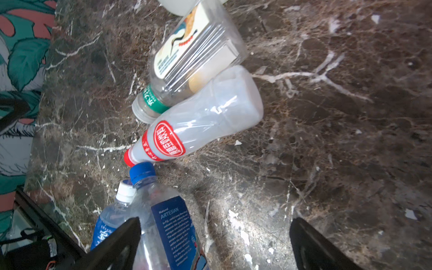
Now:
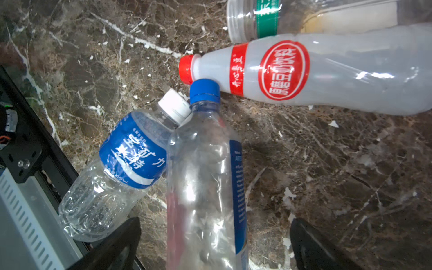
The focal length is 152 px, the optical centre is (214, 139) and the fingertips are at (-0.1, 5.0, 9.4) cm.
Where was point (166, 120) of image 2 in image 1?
[123, 205]
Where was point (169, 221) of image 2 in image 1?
out of view
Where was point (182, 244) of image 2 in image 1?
out of view
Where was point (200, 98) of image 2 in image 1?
[136, 180]
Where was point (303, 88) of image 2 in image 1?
[183, 144]
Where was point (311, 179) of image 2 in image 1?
[242, 194]
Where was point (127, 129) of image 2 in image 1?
[99, 228]
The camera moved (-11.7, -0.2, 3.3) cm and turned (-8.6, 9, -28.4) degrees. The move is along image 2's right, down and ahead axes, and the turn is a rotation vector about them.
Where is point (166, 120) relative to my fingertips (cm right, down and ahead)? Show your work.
Same point in image 1: (123, 205)
Lens distortion: small
With the camera's turn undone = (123, 205) rotated by (8.6, -9, 28.4) degrees = (73, 126)
Disparity in x = 73 - 166 = -93 px
Pixels from centre = 73 - 214 = -141 px
Depth = (focal length · move right - pixels from centre · move ahead) / disparity = (152 · (-11.7) - (-141) · 3.3) / (-93) = (-1778.4 - (-465.3)) / (-93) = -1313.1 / (-93) = 14.1 cm
Right of the camera = (x - centre x) · depth / focal length = (166 - 214) · 14.1 / 152 = -4.5 cm
Down from the camera = (y - centre y) · depth / focal length = (120 - 139) · 14.1 / 152 = -1.8 cm
From the fingertips = (right, down, depth) - fingertips = (-4.5, -1.8, 14.1) - (-0.1, 5.0, 9.4) = (-4.4, -6.8, 4.7) cm
Between the fingers? no
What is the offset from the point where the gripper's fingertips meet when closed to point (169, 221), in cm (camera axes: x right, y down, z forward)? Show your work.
Same point in image 1: out of view, so can't triangulate
Estimated depth ≈ 11.4 cm
Right of the camera ≈ -3.3 cm
Down from the camera ≈ 5.7 cm
From the fingertips = (right, down, depth) - fingertips = (-3.3, 5.7, 11.4) - (-0.1, 5.0, 9.4) = (-3.2, 0.7, 2.0) cm
Between the fingers? maybe
